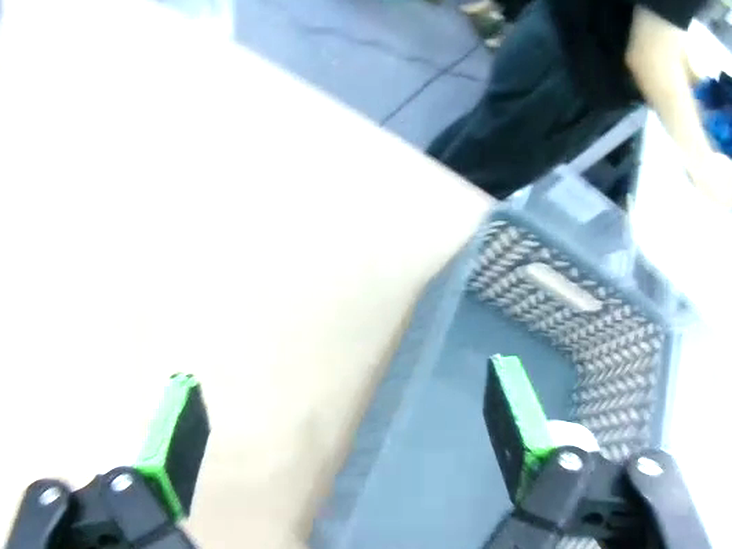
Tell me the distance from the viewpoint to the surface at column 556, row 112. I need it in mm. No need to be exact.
782

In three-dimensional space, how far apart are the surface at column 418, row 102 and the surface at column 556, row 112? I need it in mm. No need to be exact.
1087

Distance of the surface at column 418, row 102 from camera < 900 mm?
no

